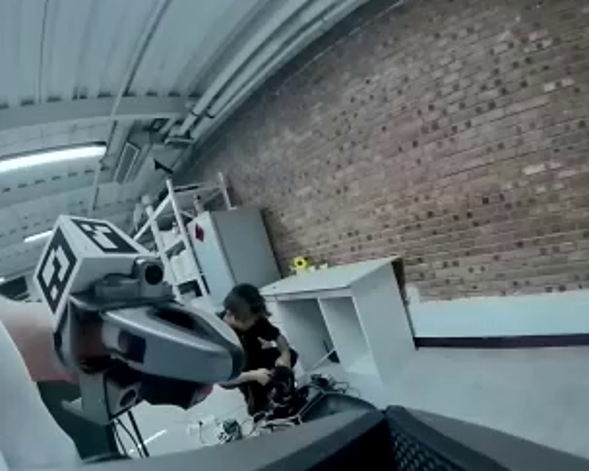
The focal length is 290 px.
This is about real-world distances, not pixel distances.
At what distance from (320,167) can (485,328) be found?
1769mm

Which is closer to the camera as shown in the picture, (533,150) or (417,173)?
(533,150)

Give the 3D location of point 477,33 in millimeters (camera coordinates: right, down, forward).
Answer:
(955, -1225, 1327)

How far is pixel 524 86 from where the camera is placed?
119.8 centimetres

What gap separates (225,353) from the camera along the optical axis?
20.2cm

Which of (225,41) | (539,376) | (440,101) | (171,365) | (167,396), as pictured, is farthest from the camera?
(225,41)

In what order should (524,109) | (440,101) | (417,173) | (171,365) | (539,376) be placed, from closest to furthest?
(171,365), (539,376), (524,109), (440,101), (417,173)

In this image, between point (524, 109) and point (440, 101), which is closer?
point (524, 109)

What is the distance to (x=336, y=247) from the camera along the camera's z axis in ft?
8.132

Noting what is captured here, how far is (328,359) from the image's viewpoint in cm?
233.3

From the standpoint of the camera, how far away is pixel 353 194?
2.228 meters

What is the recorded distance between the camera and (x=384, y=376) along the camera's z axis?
169.4 cm

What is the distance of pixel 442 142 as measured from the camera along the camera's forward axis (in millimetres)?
1629

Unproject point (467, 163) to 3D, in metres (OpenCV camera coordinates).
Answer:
(1.001, -0.461, 1.532)

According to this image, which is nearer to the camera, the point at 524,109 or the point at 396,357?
the point at 524,109

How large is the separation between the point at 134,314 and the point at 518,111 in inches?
71.97

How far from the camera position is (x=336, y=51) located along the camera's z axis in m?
2.098

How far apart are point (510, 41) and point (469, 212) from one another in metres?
1.044

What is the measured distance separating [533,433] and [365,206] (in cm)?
180.2

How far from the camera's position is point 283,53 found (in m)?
2.279

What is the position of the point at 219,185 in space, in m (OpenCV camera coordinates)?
(-0.858, -0.573, 3.496)

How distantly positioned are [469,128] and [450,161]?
233mm

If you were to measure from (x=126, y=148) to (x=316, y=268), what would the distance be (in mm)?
2738
